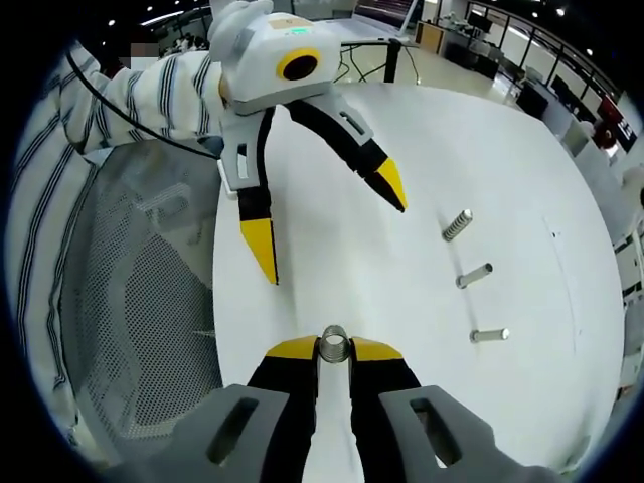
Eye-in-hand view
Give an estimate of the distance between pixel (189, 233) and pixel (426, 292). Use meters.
0.31
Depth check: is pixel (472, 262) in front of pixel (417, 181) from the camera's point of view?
yes
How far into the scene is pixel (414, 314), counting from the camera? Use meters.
0.21
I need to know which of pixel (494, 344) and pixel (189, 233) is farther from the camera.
pixel (189, 233)
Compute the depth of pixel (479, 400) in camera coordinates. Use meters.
0.16
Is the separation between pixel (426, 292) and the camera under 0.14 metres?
no
